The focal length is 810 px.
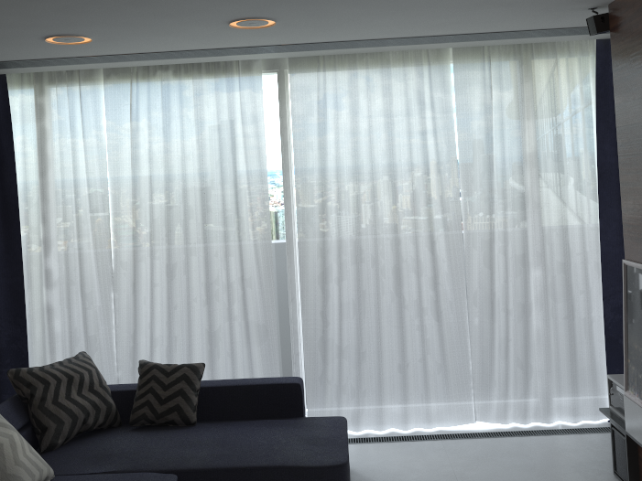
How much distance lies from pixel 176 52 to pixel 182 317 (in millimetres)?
1839

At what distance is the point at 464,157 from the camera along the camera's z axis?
5441 millimetres

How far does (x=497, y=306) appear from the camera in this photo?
5.54 m

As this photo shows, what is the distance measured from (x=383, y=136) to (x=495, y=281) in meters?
1.22

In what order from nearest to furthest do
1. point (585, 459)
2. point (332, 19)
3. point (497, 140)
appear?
point (332, 19) → point (585, 459) → point (497, 140)

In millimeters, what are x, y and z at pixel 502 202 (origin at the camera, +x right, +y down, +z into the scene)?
(1219, -258, 5458)

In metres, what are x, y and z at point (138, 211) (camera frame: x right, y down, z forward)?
(-1.25, -0.20, 5.53)

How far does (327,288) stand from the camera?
5487 millimetres

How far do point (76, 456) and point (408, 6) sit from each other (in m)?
2.90

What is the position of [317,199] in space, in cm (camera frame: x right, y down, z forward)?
(-3, -28, 551)

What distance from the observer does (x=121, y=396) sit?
4.99 m

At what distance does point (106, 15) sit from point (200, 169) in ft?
5.96

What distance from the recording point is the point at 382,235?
5.53m

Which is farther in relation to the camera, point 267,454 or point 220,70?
point 220,70

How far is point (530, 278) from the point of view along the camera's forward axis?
5.48m

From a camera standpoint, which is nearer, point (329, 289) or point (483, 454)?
point (483, 454)

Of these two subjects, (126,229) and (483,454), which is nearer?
(483,454)

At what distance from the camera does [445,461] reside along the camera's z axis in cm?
497

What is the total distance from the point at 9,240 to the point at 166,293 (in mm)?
1134

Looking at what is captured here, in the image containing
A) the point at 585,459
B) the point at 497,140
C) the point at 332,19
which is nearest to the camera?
the point at 332,19

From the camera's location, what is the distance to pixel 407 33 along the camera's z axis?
4714mm

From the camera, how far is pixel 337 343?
5550mm

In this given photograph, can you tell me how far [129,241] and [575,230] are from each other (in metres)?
3.05
